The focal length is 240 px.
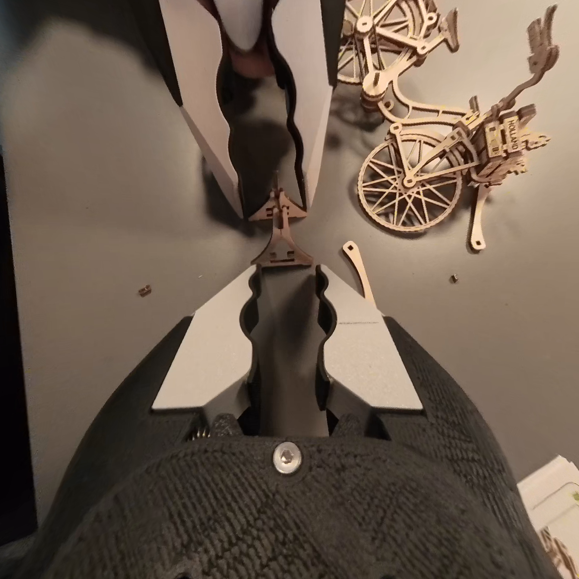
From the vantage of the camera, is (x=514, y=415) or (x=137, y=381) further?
(x=514, y=415)

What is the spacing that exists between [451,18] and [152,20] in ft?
0.597

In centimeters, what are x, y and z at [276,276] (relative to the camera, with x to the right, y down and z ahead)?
(-0.9, -0.8, 15.4)

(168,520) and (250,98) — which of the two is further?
(250,98)

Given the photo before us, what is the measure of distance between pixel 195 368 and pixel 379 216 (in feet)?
0.493

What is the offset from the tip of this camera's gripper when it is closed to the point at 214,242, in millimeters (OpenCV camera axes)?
(-48, -17, 5)

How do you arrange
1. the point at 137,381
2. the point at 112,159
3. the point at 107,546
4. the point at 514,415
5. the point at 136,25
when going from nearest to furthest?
the point at 107,546 → the point at 137,381 → the point at 514,415 → the point at 112,159 → the point at 136,25

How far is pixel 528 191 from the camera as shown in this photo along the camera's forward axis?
177 mm

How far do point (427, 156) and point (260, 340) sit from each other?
159mm

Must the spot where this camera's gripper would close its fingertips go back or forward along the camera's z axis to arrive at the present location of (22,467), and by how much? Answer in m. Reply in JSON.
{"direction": "forward", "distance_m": 0.029}

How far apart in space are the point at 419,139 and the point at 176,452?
20.6 cm

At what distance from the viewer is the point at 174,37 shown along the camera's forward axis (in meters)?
0.113

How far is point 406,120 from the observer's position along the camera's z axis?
0.162 m

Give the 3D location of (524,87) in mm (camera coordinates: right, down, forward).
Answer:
(136, -117, 140)

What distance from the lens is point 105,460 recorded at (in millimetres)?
53

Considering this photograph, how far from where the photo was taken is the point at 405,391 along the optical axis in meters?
0.067

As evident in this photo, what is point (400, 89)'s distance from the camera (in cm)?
19.7

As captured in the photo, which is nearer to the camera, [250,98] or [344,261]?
[344,261]

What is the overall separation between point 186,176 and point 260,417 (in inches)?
6.46

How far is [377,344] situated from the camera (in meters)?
0.082

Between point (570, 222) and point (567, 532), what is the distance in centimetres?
18.5

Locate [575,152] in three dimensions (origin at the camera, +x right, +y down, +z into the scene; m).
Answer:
(0.220, -0.106, 0.187)

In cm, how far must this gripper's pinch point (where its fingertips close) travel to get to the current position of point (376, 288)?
5.7

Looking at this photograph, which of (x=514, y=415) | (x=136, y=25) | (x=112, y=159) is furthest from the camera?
(x=136, y=25)

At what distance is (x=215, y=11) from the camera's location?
126 mm

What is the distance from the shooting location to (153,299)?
148 mm

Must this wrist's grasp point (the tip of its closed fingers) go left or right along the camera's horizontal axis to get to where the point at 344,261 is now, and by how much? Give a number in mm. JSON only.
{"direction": "right", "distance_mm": 36}
